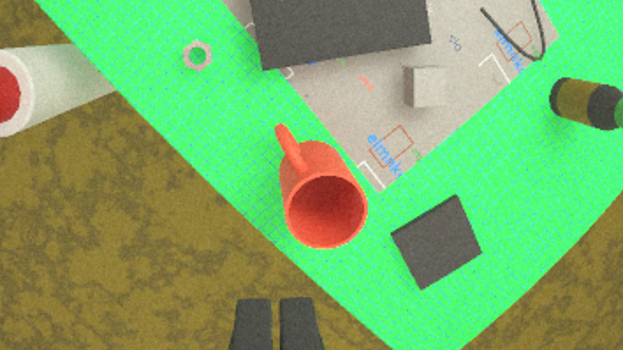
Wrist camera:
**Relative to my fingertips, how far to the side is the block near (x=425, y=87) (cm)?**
right: 14.3 centimeters

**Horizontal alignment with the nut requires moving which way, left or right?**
left

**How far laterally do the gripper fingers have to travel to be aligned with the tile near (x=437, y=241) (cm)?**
right: 18.0 centimeters

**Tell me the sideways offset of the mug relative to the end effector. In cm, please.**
right: 5.2 centimeters

